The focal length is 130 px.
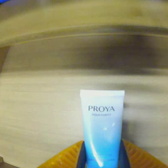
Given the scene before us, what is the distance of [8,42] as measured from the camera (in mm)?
140

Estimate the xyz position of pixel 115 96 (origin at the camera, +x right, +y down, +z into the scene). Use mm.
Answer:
(28, 13, 116)

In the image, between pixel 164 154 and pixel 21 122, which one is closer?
pixel 164 154

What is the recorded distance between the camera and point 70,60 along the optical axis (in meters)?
0.231

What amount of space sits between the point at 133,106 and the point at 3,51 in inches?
12.15

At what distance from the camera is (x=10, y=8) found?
0.192 metres

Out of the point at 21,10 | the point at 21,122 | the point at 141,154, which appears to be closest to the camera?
the point at 141,154

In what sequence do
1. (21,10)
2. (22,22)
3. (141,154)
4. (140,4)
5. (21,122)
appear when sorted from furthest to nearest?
(21,122) → (21,10) → (22,22) → (140,4) → (141,154)

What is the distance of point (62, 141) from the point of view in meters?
0.183

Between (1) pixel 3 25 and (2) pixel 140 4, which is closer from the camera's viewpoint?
(2) pixel 140 4

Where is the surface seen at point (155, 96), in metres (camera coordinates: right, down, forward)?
(0.105, 0.021, 0.176)

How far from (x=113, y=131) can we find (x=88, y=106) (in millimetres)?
36

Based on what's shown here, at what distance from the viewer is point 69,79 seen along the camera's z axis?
0.711 feet

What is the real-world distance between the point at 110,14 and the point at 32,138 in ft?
0.759

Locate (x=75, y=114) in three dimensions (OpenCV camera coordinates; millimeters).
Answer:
(-14, 51, 195)

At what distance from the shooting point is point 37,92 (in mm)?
222

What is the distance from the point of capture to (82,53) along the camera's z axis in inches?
9.09

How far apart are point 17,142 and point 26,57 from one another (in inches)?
7.62

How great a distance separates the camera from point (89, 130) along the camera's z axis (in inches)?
4.67

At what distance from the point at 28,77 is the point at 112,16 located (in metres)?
0.191

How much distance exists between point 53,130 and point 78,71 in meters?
0.114

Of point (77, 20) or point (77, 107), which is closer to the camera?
point (77, 20)

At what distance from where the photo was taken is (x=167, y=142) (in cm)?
14.7
